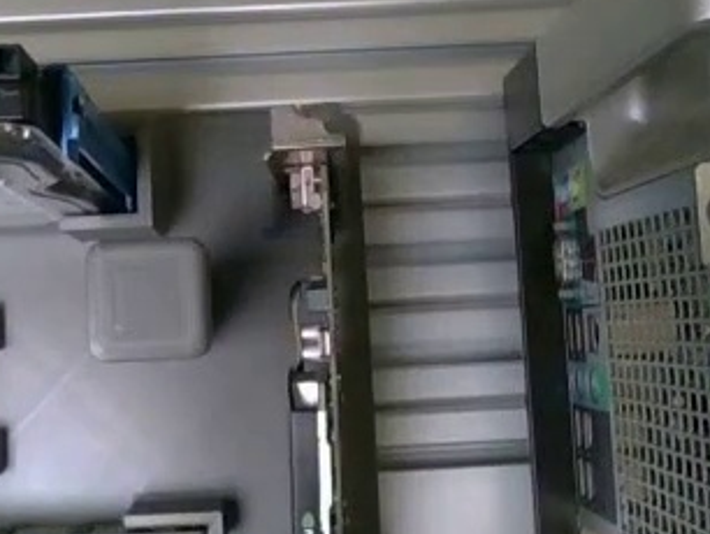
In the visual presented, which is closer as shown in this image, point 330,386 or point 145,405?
point 330,386

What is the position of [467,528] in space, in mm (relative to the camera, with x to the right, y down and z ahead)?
(43, 102, 363)

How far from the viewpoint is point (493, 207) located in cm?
37.2

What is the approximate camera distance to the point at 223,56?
36.7cm

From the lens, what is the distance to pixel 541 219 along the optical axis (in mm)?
354

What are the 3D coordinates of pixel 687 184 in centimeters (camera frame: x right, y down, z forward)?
(8.6, -2.2, 24.7)

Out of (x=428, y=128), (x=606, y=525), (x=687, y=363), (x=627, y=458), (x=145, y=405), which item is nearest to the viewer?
(x=687, y=363)

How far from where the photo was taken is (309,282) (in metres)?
0.297

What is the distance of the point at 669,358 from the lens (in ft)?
0.878

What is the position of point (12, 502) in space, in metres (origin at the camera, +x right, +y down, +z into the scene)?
(-0.131, 0.090, 0.340)

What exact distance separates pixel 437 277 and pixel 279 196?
0.233ft

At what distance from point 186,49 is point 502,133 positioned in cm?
13.2

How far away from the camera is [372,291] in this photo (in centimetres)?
36.6

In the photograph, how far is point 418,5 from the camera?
376mm

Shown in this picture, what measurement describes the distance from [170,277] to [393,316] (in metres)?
0.165

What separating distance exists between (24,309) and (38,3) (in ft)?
0.414

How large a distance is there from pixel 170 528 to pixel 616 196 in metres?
0.190

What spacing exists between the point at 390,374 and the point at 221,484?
79mm

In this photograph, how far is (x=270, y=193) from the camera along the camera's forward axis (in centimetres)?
35.9

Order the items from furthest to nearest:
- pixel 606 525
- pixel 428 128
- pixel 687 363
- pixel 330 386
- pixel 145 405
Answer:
1. pixel 428 128
2. pixel 145 405
3. pixel 606 525
4. pixel 330 386
5. pixel 687 363

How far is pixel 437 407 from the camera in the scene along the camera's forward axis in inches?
14.39

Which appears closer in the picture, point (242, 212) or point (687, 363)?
point (687, 363)

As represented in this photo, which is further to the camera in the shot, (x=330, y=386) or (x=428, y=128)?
(x=428, y=128)
